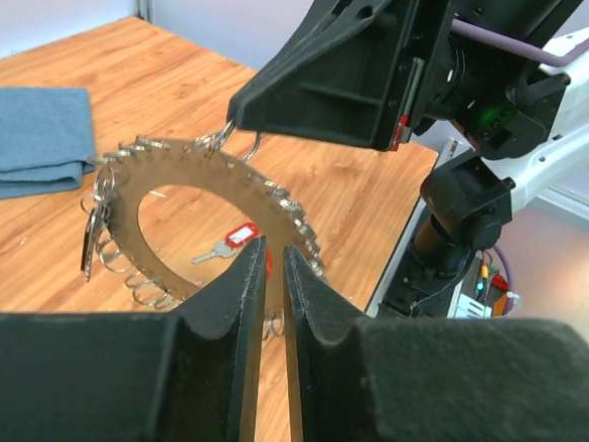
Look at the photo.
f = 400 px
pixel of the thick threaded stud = can't see any thick threaded stud
